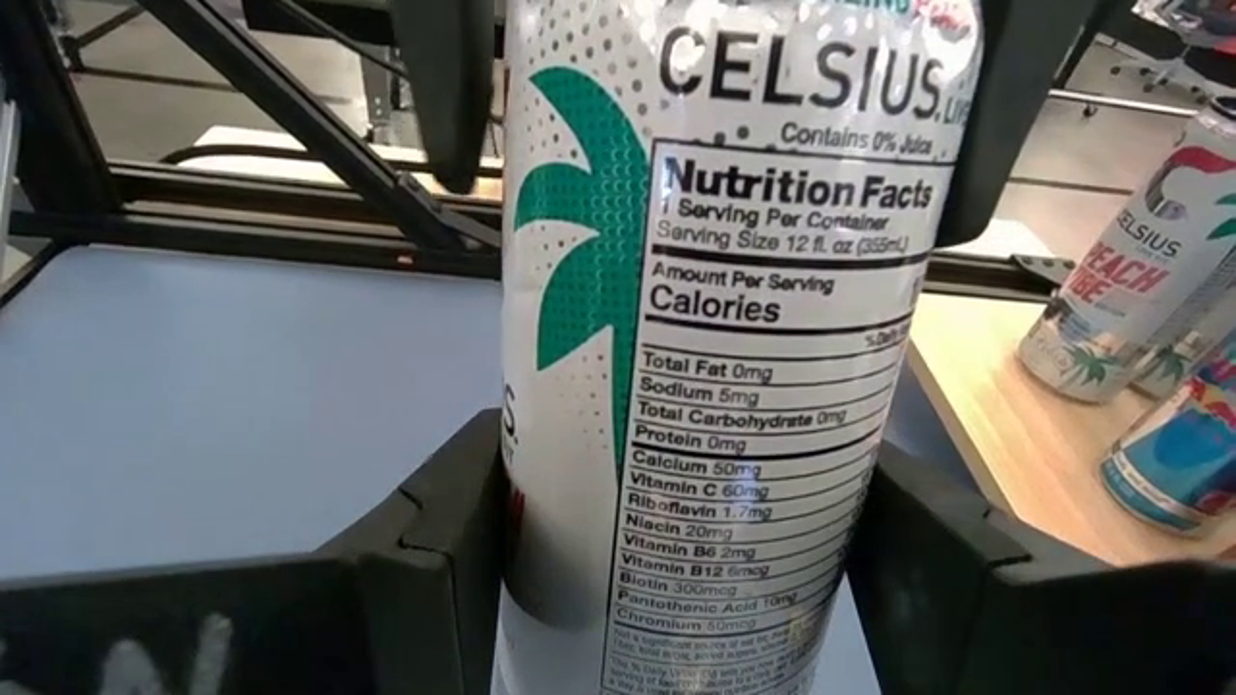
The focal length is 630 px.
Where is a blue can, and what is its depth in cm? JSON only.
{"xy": [1169, 464], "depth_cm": 28.1}
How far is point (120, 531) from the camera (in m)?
0.263
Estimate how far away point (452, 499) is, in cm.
7.5
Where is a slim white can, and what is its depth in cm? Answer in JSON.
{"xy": [736, 132], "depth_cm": 5.9}
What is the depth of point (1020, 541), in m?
0.067
